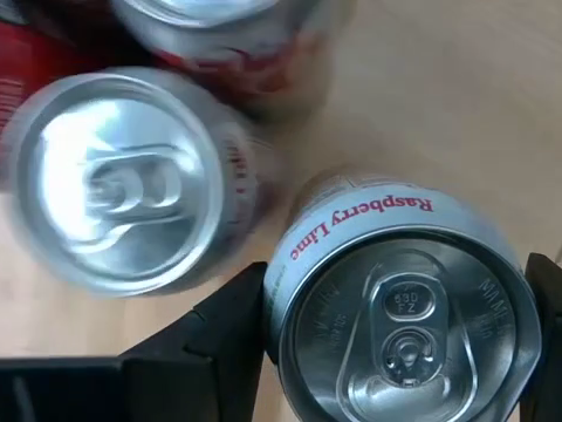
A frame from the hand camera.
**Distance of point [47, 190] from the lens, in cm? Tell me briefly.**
It's about 10.0 cm away.

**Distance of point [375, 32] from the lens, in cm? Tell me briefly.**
It's about 20.5 cm away.

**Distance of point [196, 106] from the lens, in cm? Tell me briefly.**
It's about 9.7 cm away.

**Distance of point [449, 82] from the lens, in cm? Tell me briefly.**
It's about 20.3 cm away.

